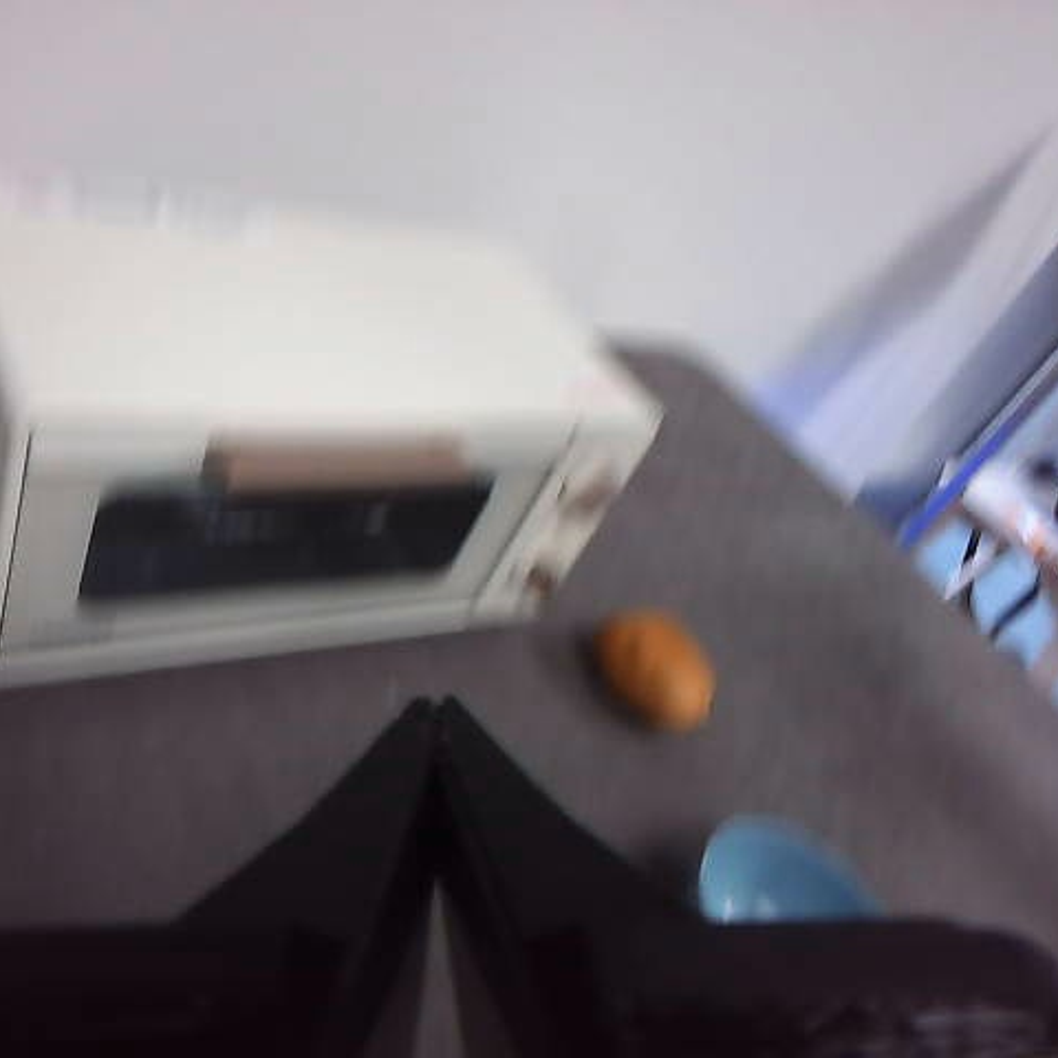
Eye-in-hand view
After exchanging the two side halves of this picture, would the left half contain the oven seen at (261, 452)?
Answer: no
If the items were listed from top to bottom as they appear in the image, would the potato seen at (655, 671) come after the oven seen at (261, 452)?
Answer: yes
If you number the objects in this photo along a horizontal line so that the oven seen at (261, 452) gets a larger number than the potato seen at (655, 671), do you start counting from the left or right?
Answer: right
